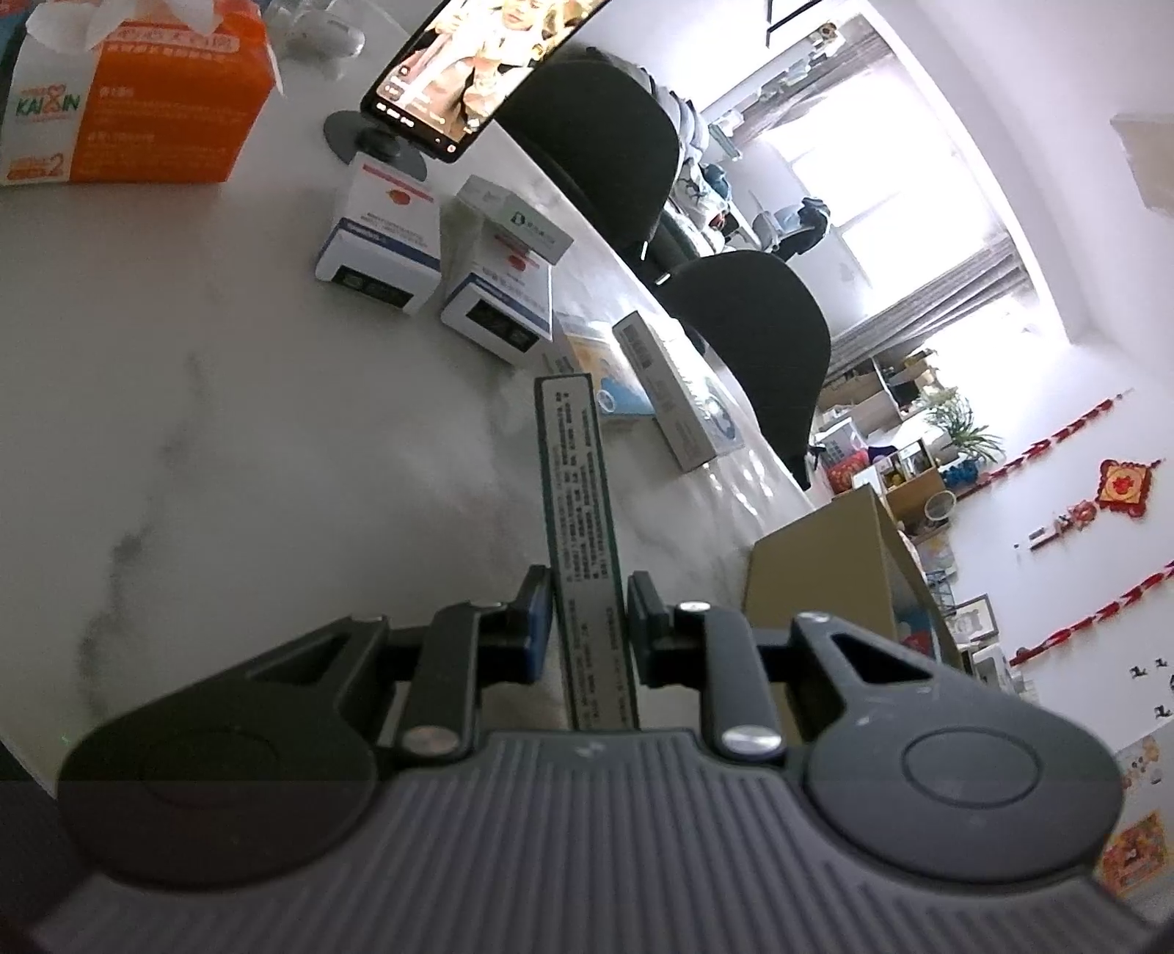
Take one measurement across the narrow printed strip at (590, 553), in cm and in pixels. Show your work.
True size ≈ 1.7 cm
Edges: (549, 558), (617, 550)
Apparent size = √((617 - 549)² + (558 - 550)²) = 68 px
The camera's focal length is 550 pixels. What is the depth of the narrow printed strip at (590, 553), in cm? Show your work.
Distance from the camera = focal length · true size / apparent size = 550 · 1.7 / 68 = 13.8 cm
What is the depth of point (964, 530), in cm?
253.8
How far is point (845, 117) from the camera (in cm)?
359.0
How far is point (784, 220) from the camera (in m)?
4.009
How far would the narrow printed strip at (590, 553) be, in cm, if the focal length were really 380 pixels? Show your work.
Distance from the camera = focal length · true size / apparent size = 380 · 1.7 / 68 = 9.5 cm
